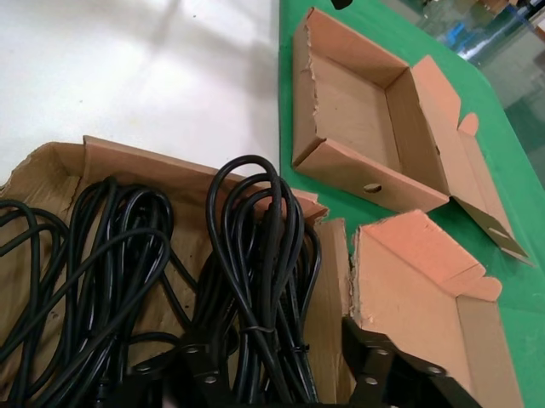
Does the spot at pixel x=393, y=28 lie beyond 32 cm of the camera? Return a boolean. true
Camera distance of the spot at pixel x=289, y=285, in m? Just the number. 0.242
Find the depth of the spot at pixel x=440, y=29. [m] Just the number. 3.749
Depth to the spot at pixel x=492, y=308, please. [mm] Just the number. 367
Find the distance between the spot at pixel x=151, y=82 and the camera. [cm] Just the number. 32.9
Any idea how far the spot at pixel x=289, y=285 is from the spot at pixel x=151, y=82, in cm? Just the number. 24.0
